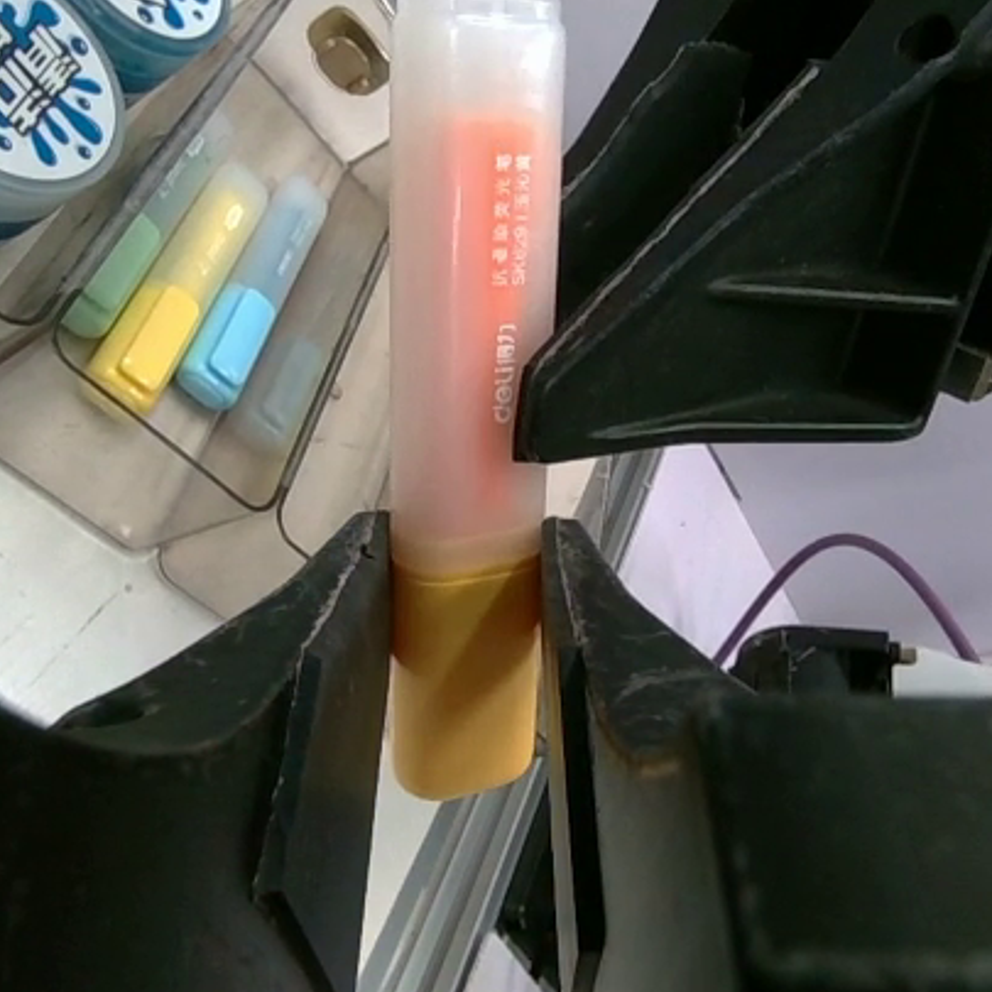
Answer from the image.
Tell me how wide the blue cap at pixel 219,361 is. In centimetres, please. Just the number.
2.1
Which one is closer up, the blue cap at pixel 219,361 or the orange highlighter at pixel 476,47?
orange highlighter
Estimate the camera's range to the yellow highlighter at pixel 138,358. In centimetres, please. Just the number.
30.0
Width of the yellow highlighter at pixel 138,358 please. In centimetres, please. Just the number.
2.2
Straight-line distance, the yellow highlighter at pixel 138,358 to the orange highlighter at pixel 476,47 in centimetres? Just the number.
21.4
